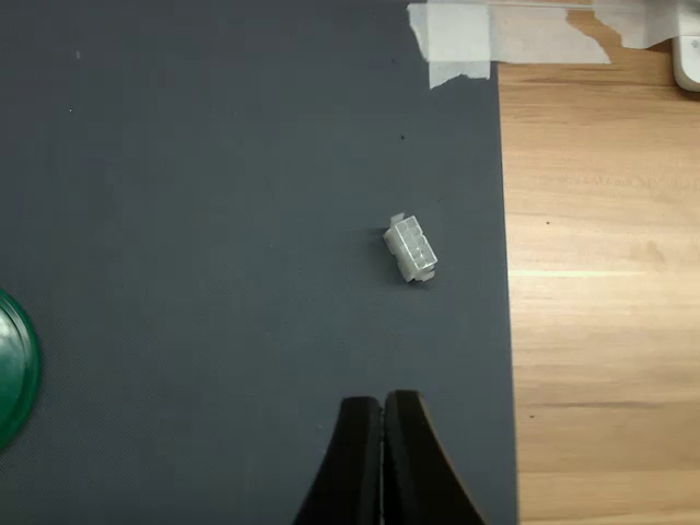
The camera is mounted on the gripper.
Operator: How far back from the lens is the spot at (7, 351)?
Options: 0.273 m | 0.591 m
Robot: 0.273 m
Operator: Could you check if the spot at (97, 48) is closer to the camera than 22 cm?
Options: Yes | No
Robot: No
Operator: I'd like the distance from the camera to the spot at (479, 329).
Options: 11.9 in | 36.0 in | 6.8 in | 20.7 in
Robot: 11.9 in
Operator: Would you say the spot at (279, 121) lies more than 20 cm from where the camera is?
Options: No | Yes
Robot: Yes
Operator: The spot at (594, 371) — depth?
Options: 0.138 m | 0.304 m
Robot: 0.304 m
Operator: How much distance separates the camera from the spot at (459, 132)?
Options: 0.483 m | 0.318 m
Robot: 0.318 m
